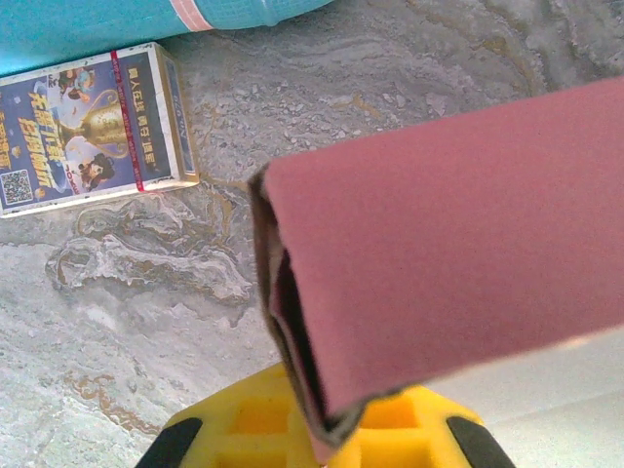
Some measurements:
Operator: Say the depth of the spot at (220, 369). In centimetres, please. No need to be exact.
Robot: That's 19 cm.
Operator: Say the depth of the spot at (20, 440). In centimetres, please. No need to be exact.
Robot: That's 20 cm.
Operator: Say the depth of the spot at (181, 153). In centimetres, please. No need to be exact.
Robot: That's 17 cm.
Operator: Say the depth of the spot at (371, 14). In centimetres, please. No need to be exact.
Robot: That's 17 cm.
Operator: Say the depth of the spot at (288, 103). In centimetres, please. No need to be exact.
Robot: That's 17 cm.
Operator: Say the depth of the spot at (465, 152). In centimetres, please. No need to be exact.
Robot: That's 6 cm.
